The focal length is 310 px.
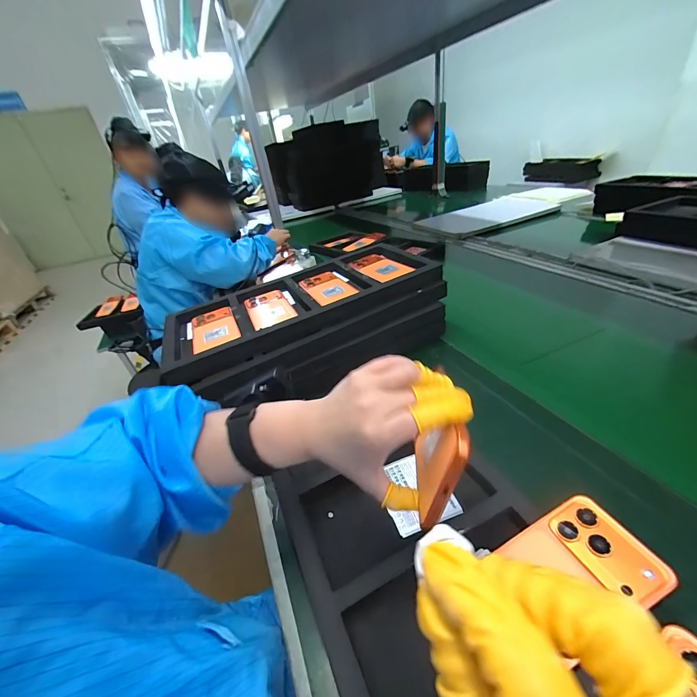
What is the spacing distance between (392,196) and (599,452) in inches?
80.29

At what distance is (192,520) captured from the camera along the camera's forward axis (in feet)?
0.95

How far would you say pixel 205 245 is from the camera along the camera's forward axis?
86.9cm

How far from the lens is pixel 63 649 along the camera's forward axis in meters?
0.14

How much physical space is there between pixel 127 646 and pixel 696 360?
2.896 feet

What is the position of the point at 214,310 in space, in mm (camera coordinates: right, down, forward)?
(-255, -73, 597)

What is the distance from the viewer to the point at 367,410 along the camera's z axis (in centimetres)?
22.5

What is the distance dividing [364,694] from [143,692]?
16.0 centimetres

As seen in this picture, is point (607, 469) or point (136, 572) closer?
point (136, 572)

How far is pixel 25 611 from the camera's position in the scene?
13.6cm

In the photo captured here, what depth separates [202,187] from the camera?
98.1cm

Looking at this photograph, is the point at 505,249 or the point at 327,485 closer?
the point at 327,485

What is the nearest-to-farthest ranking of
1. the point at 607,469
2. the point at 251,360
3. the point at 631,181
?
the point at 607,469, the point at 251,360, the point at 631,181

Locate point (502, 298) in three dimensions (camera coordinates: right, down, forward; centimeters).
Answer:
(40.2, -13.2, 82.0)

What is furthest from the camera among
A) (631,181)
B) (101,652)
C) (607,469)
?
(631,181)

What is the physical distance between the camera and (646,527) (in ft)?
0.98

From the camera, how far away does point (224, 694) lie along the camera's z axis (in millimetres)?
184

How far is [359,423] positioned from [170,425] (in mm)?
160

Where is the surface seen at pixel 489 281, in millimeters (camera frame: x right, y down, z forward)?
(406, -192, 900)

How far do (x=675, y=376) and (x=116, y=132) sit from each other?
6.721 ft

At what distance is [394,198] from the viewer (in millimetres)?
2060

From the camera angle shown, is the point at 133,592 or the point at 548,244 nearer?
the point at 133,592

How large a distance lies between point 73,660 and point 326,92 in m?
2.89
